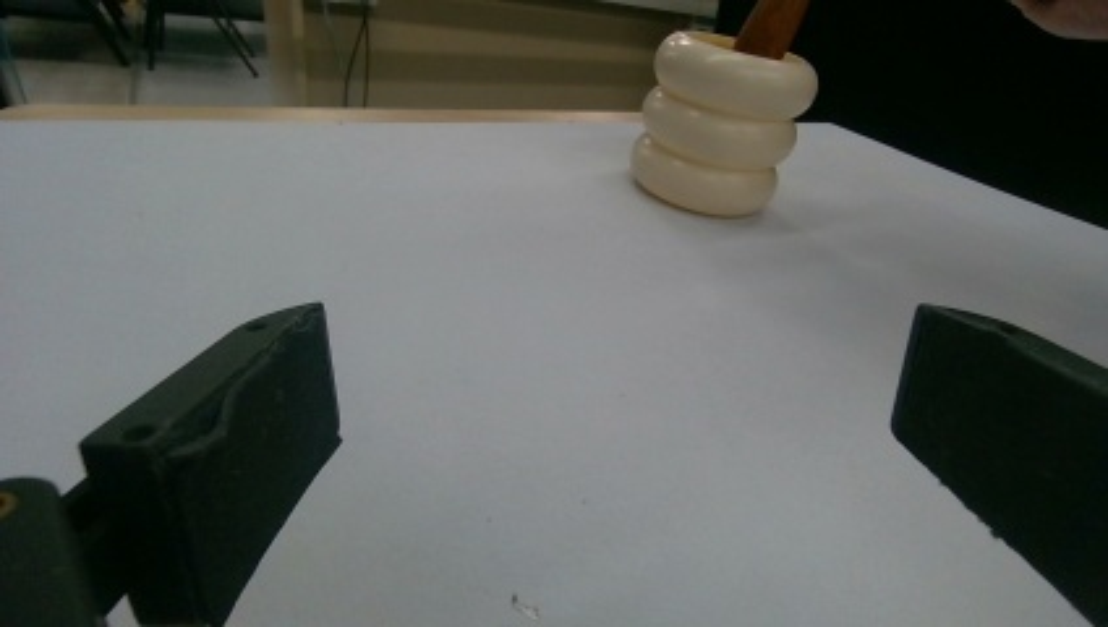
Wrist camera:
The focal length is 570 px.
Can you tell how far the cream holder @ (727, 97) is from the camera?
Estimated at 33.6 cm.
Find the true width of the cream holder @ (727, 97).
9.8 cm wide.
